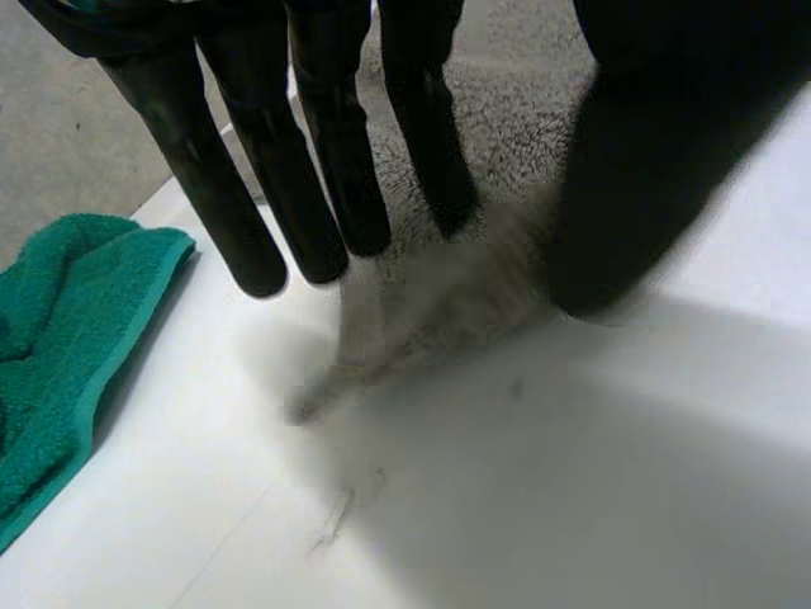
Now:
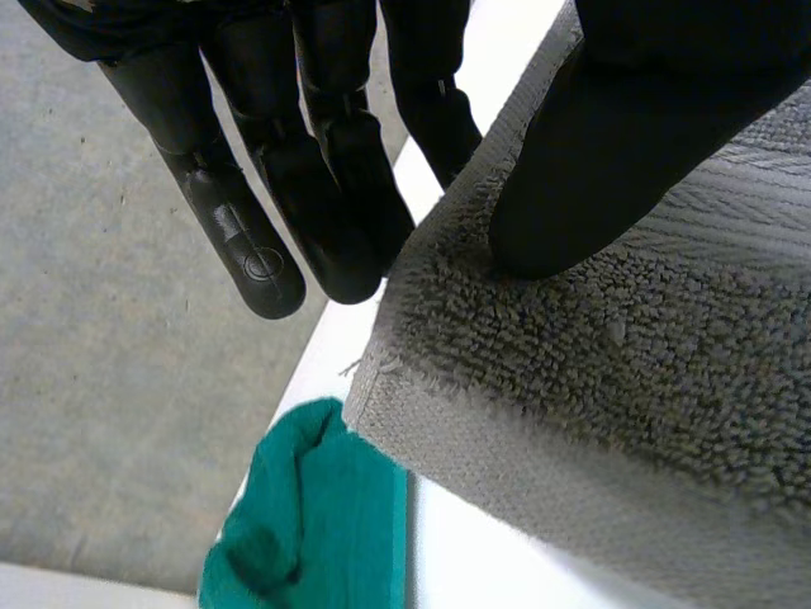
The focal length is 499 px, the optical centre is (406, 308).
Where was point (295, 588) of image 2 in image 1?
[11, 365]
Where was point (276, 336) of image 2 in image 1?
[104, 188]
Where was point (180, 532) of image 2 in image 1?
out of view
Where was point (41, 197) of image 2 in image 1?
out of view
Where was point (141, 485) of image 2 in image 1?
out of view
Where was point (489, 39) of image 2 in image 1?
out of view
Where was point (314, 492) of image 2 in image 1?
[74, 289]
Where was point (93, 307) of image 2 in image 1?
out of view
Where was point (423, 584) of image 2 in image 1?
[152, 358]
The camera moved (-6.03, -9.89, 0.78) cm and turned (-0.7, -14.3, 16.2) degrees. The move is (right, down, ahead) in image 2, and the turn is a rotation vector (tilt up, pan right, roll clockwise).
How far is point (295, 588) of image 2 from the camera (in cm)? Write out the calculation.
Match in image 1: (11, 365)
Lens distortion: small
Without the rotation = (11, 365) rotated by (0.7, 14.3, -16.2) degrees = (207, 428)
Parallax in y = 428 − 588 = -160 px
Pixels from centre = 428 − 308 = 120 px
Depth = (focal length × move down − pixels from centre × move ahead) / parallax = (499 × (-9.89) − 120 × 0.78) / (-160) = (-4935.11 − 93.6) / (-160) = -5028.71 / (-160) = 31.4 cm
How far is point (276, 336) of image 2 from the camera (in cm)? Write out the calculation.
Match in image 1: (104, 188)
Lens distortion: small
Without the rotation = (104, 188) rotated by (0.7, 14.3, -16.2) degrees = (234, 258)
Parallax in y = 258 − 336 = -78 px
Pixels from centre = 258 − 308 = -50 px
Depth = (focal length × move down − pixels from centre × move ahead) / parallax = (499 × (-9.89) − (-50) × 0.78) / (-78) = (-4935.11 − (-39)) / (-78) = -4896.11 / (-78) = 62.8 cm
